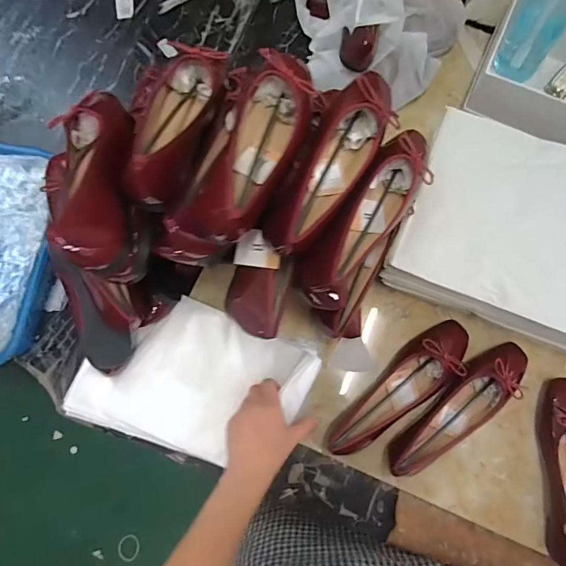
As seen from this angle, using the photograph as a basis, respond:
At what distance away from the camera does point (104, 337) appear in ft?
1.99

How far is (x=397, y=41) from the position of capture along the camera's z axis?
65.1 cm

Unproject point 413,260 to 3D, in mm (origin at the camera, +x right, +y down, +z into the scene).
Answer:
(180, -28, 552)

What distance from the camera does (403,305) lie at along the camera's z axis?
0.64 m

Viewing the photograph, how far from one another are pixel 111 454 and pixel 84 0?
3.951 feet

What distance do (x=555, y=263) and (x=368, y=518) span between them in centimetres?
44.9

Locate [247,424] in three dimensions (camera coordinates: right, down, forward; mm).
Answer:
(-40, 173, 504)

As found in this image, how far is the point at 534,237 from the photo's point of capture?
543 mm

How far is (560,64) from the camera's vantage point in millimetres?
687

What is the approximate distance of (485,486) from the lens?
57.4 centimetres

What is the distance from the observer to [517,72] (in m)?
0.72

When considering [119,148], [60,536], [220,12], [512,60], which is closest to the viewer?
[119,148]

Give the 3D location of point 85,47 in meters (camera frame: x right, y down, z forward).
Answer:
(-0.355, -0.430, 0.828)

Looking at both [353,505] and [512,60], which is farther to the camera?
[512,60]

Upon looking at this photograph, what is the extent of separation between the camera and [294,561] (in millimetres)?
559

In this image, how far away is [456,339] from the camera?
23.83 inches

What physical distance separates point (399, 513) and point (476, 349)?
273 millimetres

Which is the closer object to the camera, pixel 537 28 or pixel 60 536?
pixel 537 28

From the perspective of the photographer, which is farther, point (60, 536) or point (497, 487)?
point (60, 536)

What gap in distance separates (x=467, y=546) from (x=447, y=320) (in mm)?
324

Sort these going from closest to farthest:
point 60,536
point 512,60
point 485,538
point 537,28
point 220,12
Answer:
point 485,538
point 537,28
point 512,60
point 220,12
point 60,536

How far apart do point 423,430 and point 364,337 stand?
16.2 cm

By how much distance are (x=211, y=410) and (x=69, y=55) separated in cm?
69.6
